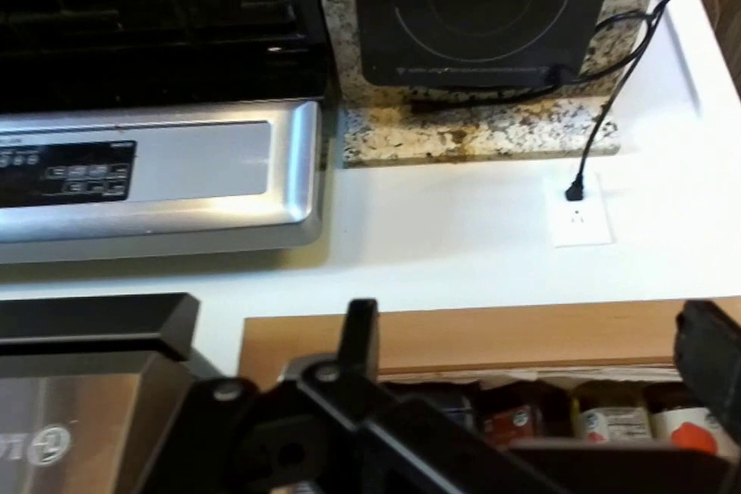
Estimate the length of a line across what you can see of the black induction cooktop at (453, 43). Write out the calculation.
True size ≈ 28.4 cm
Edge pixels: (361, 43), (588, 43)
Apparent size = 588 − 361 = 227 px
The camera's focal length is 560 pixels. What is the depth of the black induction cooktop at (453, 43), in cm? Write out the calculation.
Distance = focal length × true size ÷ apparent size = 560 × 28.4 ÷ 227 = 70.1 cm
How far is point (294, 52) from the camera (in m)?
0.748
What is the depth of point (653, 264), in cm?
73.9
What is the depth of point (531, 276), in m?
0.745
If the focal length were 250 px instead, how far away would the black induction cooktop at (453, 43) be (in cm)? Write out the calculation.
Distance = focal length × true size ÷ apparent size = 250 × 28.4 ÷ 227 = 31.3 cm
